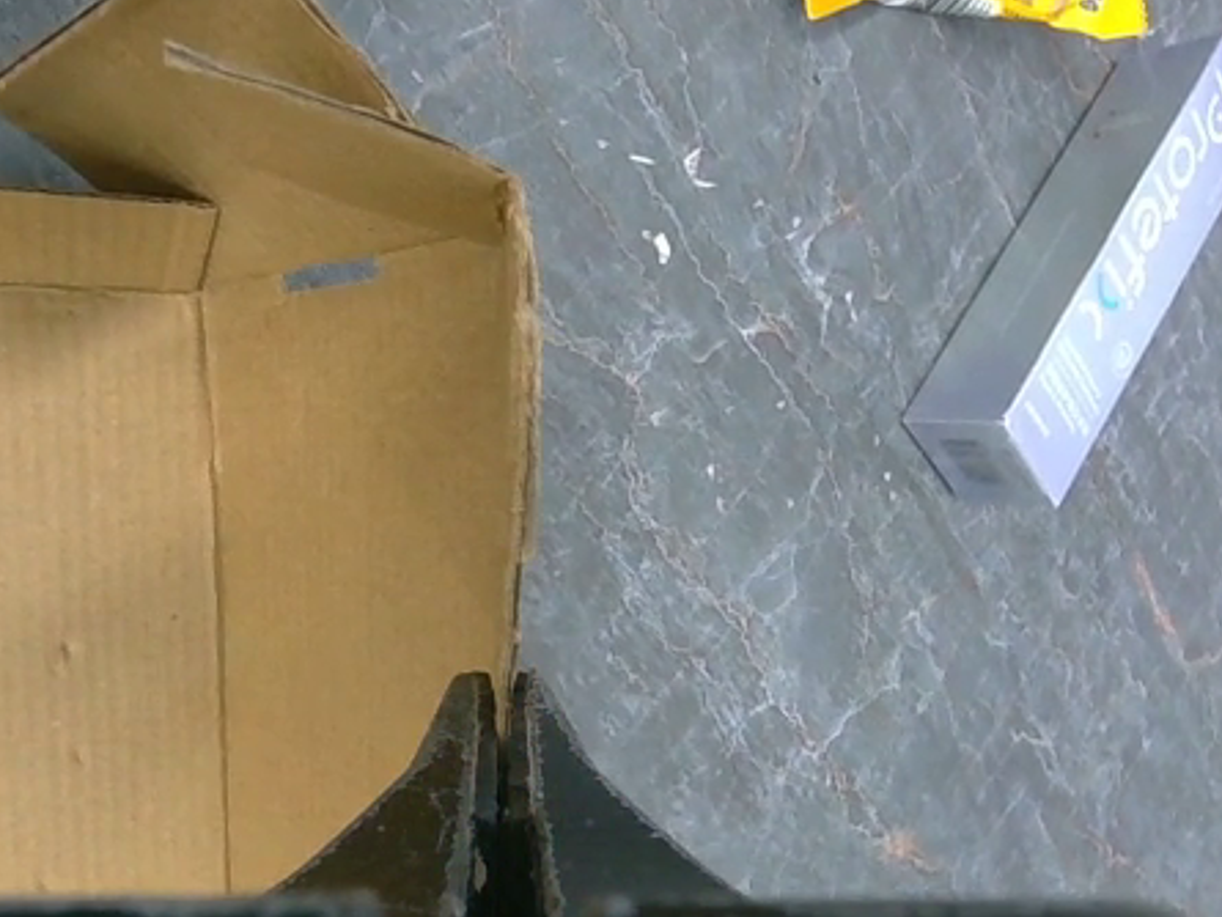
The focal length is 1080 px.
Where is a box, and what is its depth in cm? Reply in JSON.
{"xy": [1006, 418], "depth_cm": 32.0}
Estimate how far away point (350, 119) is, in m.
0.141
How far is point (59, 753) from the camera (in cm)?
21.9
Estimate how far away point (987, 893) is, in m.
0.420
